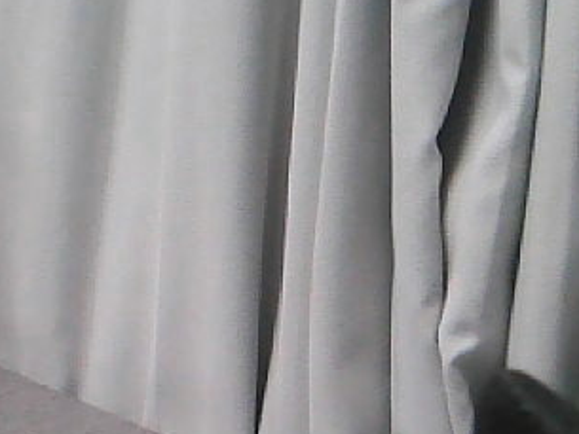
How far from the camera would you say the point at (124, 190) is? 77.2 centimetres
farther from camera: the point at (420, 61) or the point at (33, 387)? the point at (33, 387)
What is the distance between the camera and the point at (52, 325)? 80.6 centimetres
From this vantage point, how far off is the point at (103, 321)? 77.8 centimetres
